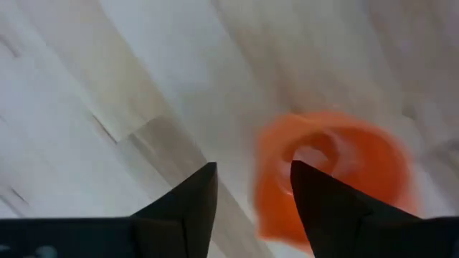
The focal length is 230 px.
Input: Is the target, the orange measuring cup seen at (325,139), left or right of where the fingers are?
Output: Pretty sure it's right.
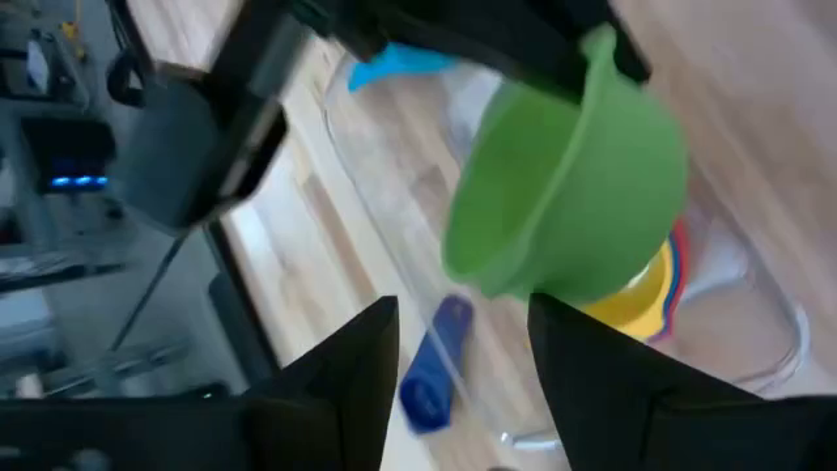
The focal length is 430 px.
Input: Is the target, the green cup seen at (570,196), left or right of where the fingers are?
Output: Pretty sure it's right.
